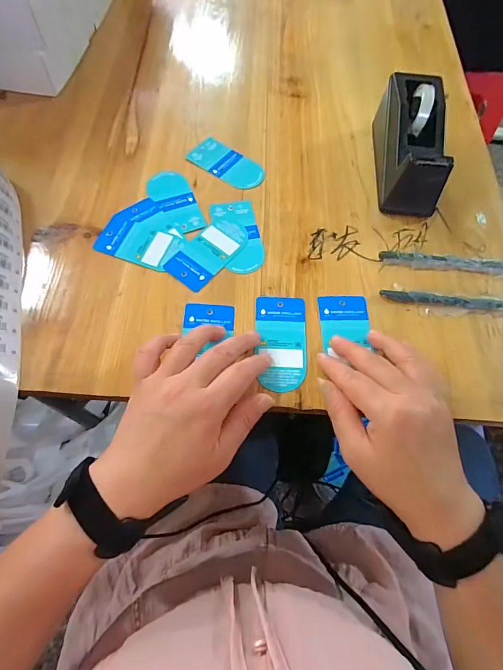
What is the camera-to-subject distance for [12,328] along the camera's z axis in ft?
1.11

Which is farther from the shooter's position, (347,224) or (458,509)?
(347,224)

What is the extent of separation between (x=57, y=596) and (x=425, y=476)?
0.899 ft

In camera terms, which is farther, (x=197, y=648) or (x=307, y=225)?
(x=307, y=225)

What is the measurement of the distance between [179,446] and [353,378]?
0.14 m

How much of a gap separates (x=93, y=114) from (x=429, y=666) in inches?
28.73

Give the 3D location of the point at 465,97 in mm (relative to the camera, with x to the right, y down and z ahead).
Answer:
(295, -328, 518)

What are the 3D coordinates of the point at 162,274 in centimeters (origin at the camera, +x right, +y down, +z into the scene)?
(-8.8, -6.0, 37.4)

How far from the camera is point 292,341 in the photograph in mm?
347

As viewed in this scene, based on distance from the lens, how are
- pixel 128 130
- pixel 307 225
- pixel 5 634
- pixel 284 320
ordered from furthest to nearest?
pixel 128 130
pixel 307 225
pixel 284 320
pixel 5 634

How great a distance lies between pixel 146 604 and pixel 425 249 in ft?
1.40

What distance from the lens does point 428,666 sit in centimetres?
38.1

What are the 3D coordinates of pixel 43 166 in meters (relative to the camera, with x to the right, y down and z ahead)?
(-0.240, -0.195, 0.434)

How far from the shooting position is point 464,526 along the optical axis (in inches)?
10.25

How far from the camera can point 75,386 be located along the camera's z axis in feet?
1.05

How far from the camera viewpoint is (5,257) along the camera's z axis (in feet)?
1.17

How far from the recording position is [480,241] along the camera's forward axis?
41.0cm

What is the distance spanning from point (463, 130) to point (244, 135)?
275 millimetres

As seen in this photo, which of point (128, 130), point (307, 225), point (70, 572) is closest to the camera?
point (70, 572)

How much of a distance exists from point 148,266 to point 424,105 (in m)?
0.33

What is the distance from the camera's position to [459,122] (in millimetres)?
481

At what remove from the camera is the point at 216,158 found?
450 millimetres
